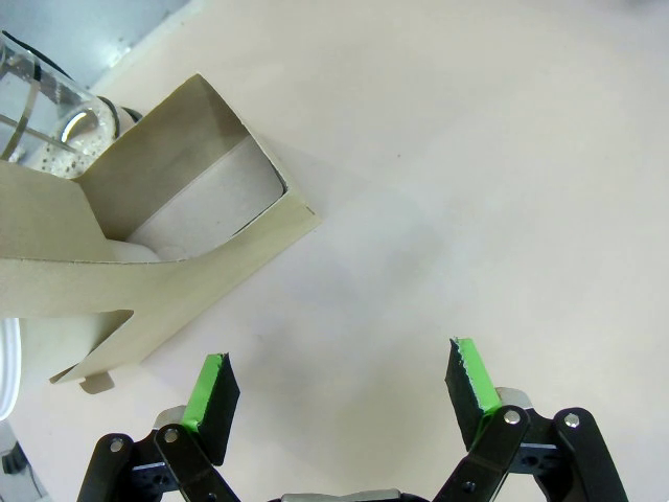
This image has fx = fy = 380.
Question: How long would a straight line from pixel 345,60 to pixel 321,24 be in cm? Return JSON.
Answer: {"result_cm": 4.3}

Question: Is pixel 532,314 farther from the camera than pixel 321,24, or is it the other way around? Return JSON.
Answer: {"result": "pixel 321,24"}

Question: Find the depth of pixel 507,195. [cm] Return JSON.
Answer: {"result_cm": 23.3}

